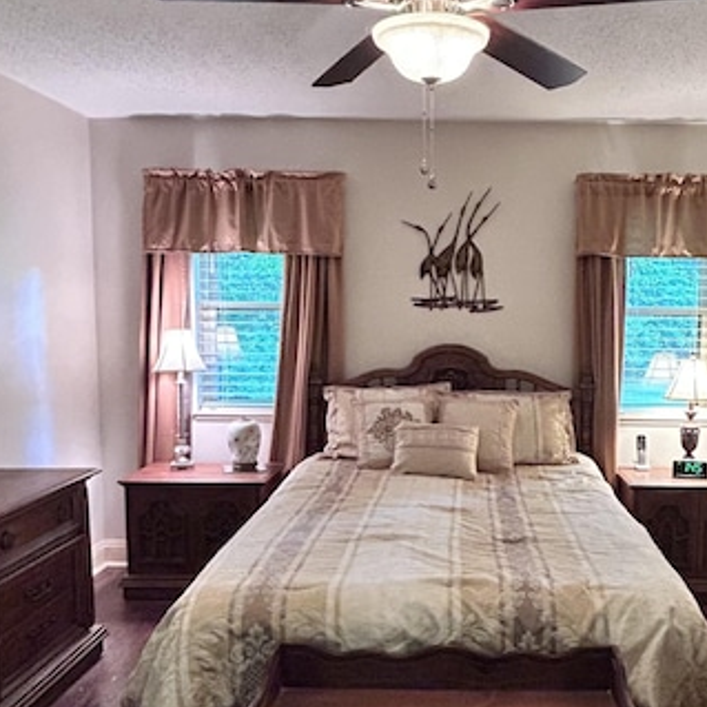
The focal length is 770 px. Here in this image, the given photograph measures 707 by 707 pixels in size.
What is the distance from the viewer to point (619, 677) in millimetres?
1948

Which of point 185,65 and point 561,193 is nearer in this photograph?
point 185,65

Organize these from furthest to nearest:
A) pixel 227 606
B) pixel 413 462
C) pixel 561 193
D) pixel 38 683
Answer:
pixel 561 193 > pixel 413 462 > pixel 38 683 > pixel 227 606

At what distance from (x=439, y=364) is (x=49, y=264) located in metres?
2.13

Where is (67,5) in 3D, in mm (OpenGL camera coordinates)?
(-987, 1226, -2991)

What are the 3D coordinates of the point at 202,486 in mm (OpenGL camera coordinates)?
(-765, -711, -4171)

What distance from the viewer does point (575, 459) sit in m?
3.94

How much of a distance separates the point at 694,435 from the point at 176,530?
2866 millimetres

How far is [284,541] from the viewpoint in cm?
271

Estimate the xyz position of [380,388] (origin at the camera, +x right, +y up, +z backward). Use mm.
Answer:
(167, -206, -4280)

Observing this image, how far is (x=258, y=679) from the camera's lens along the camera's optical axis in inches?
90.7

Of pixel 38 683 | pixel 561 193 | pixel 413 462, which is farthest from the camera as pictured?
pixel 561 193

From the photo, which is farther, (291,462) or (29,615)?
(291,462)

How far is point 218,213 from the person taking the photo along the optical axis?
15.0 feet

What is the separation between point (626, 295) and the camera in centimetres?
435

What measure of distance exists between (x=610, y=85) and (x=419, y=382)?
1856mm

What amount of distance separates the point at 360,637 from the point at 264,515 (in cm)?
97

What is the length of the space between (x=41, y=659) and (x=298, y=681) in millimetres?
1461

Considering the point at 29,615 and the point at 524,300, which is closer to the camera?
the point at 29,615

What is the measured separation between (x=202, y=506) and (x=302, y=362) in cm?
96

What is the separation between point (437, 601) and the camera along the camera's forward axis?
224cm

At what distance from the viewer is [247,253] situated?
4654 millimetres

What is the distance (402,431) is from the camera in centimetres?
384
